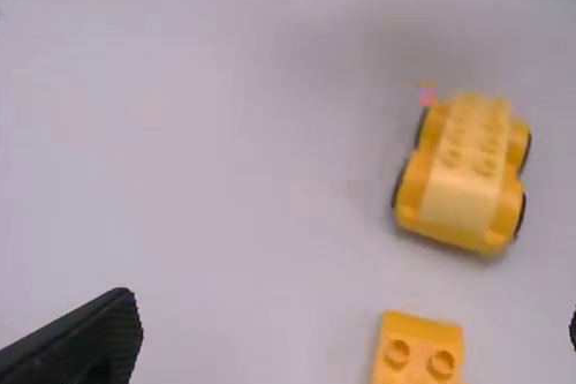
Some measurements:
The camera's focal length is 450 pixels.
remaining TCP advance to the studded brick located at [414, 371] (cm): 4
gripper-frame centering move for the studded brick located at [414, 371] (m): right by 0.02, then down by 0.07
